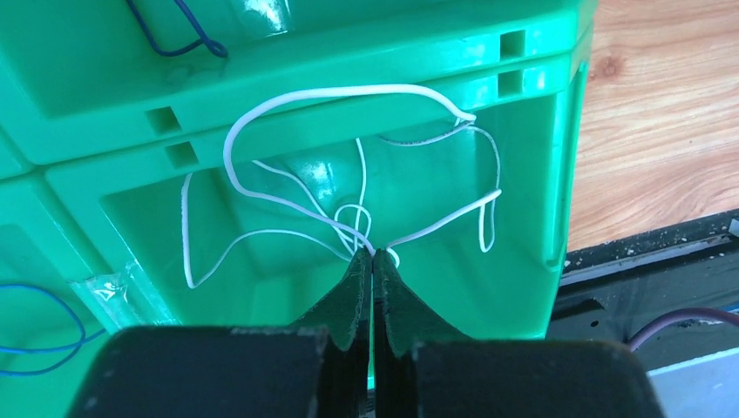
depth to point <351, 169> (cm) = 19.0
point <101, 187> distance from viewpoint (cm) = 9.7
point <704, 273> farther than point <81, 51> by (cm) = 17.2
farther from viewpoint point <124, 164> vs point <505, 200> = point <505, 200>
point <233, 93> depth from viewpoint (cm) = 9.1
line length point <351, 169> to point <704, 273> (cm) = 27.9
